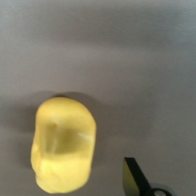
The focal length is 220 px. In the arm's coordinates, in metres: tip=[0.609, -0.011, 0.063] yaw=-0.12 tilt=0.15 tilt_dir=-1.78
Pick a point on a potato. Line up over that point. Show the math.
Potato: pixel (64, 143)
Where the gripper would land: (59, 167)
Error right in the picture ≈ 0.005 m
Error up in the picture ≈ 0.019 m
Picture right, in the arm's axes = (cos(yaw), sin(yaw)) = (cos(-0.12), sin(-0.12)) = (0.993, -0.120)
Picture up, in the arm's axes = (-sin(yaw), cos(yaw)) = (0.120, 0.993)
Move = error right × picture right + error up × picture up = 0.005 × (0.993, -0.120) + 0.019 × (0.120, 0.993) = (0.007, 0.018) m
Goal = tip + move = (0.609, -0.011) + (0.007, 0.018) = (0.616, 0.007) m
Distance to move = √(0.007² + 0.018²) = 0.019 m
Lined up before the move (within 0.02 m)? 0.019 < 0.02, so yes
